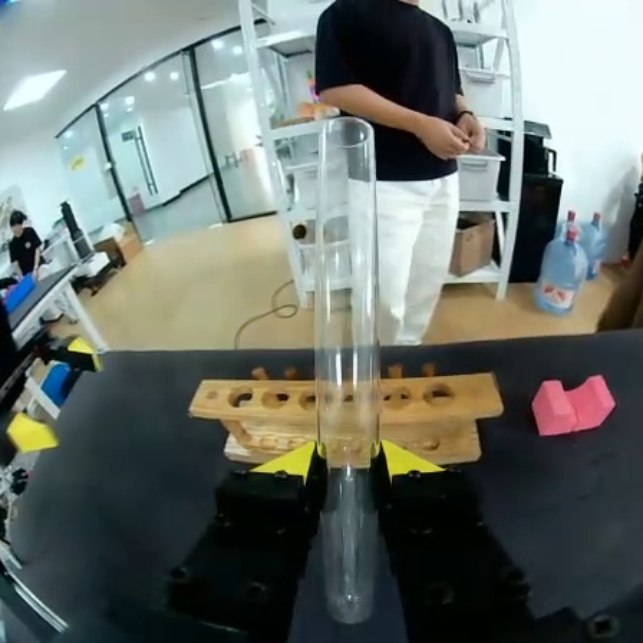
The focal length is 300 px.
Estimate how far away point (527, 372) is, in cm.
31.3
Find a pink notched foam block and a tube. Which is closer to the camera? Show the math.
Pink notched foam block: pixel (563, 412), depth ≈ 22.8 cm
Tube: pixel (349, 401), depth ≈ 9.3 cm
Comparison: 9.3 < 22.8
Closer: tube
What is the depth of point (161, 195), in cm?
323.6
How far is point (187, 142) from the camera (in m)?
2.717
